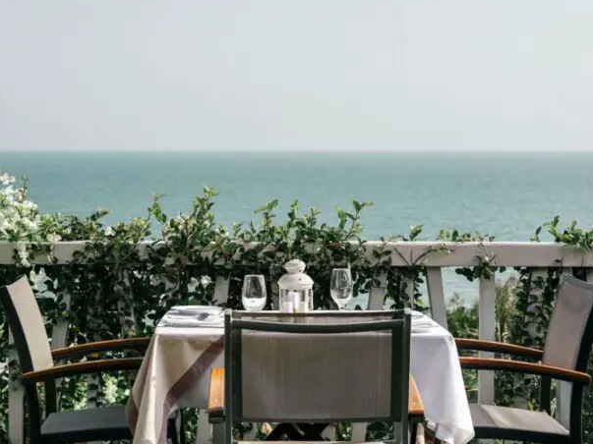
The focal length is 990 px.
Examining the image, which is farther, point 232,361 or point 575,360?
point 575,360

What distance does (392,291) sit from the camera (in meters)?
3.99

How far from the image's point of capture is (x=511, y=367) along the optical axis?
128 inches

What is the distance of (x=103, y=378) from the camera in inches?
160

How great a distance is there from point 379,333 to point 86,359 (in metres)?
1.92

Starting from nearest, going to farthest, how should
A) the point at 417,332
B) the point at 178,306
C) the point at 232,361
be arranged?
the point at 232,361 → the point at 417,332 → the point at 178,306

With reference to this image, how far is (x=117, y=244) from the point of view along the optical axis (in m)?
3.89

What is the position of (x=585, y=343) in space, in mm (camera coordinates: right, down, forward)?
(944, 396, 3269)

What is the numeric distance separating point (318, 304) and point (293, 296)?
1.71 feet

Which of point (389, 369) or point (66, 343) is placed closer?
point (389, 369)

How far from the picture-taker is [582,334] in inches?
129

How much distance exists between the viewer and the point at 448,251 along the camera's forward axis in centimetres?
392

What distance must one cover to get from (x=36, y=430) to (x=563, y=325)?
180 cm

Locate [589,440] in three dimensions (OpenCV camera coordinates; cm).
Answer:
(118, 88, 404)

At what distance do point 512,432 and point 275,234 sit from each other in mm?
1237

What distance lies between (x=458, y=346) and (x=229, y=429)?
1.22 metres

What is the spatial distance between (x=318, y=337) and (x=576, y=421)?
1160mm

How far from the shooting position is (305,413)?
8.56 ft

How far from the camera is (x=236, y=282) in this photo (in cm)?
394

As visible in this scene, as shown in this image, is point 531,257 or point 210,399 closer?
point 210,399

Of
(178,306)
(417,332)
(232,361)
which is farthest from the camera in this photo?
(178,306)

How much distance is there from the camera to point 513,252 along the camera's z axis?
392 centimetres

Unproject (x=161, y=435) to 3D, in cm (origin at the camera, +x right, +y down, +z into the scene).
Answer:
(-41, 65, 301)
